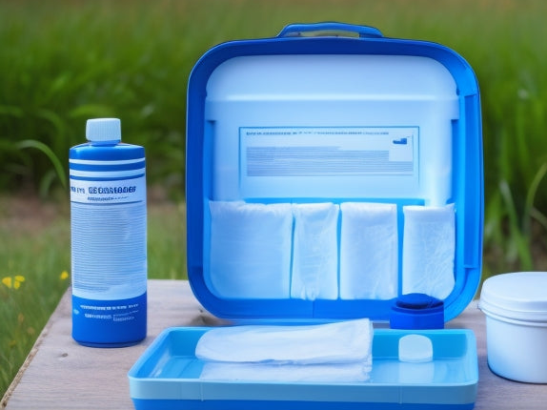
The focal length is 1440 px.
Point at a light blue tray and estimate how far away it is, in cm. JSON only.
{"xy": [354, 399], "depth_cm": 122.7}
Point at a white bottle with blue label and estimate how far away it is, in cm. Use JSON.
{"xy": [109, 238], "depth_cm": 135.5}
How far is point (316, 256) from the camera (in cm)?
149.4
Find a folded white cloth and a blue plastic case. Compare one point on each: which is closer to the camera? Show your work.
Folded white cloth: at (291, 350), depth ≈ 130.4 cm
Blue plastic case: at (329, 217), depth ≈ 148.9 cm
Comparison: 130.4 < 148.9
Answer: folded white cloth
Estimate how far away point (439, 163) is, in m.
1.493
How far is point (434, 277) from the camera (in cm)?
148.7
